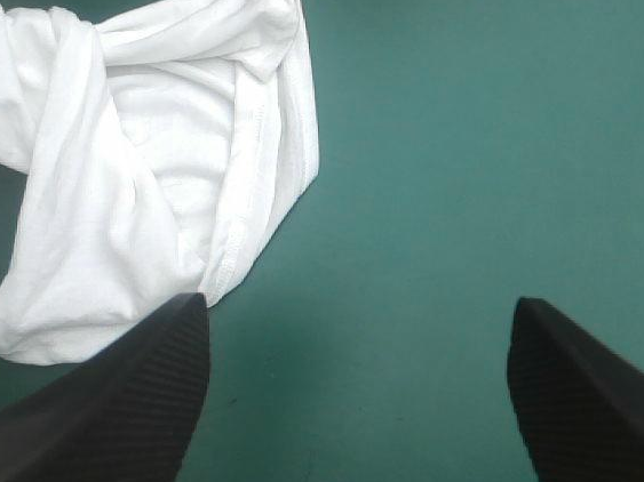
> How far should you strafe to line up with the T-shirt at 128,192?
Left by 14.0 centimeters.
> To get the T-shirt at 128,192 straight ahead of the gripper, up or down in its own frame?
Down.
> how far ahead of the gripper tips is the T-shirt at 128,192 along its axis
22.1 centimeters.
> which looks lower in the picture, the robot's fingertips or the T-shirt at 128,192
The robot's fingertips.
